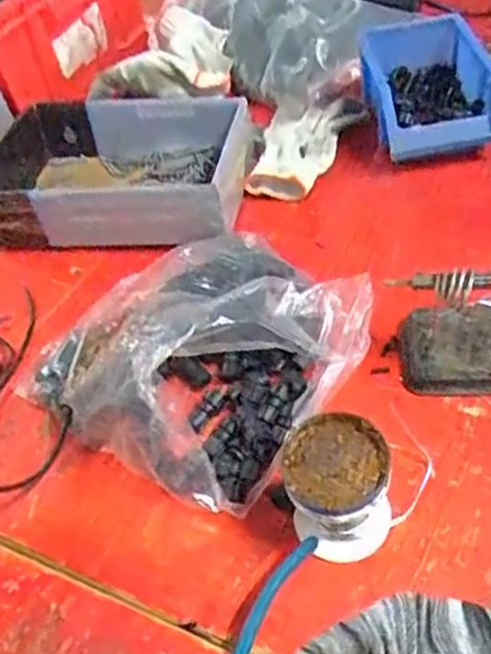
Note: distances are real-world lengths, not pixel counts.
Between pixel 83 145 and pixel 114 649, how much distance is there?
1.786 feet

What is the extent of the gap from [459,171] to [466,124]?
4.8cm

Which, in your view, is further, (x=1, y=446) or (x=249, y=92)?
(x=249, y=92)

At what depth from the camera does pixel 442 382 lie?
520 mm

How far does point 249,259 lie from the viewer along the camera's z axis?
0.586 meters

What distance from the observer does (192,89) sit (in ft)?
2.716

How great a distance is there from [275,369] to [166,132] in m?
0.341

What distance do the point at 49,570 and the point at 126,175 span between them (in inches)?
17.54

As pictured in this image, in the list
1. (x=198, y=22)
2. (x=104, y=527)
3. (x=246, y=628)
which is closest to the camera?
(x=246, y=628)

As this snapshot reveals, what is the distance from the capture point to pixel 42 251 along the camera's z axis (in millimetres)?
706

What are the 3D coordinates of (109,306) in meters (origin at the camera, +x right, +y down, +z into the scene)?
(-0.107, -0.016, 0.570)

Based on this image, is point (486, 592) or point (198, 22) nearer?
point (486, 592)

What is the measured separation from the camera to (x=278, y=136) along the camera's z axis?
74.6 centimetres

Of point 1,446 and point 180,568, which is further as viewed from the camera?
point 1,446

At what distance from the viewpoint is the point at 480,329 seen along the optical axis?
1.779 ft

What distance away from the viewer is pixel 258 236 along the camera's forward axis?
25.96 inches

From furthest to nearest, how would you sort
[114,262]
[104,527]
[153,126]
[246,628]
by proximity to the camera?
1. [153,126]
2. [114,262]
3. [104,527]
4. [246,628]

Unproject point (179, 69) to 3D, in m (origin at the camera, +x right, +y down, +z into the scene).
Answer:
(-0.076, -0.301, 0.817)

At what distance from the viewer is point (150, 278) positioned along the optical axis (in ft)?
1.958

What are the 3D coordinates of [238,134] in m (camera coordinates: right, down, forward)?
(-0.006, -0.196, 0.711)

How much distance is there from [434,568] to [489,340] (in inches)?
7.37

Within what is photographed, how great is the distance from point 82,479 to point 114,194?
0.262 meters

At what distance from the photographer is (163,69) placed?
2.690ft
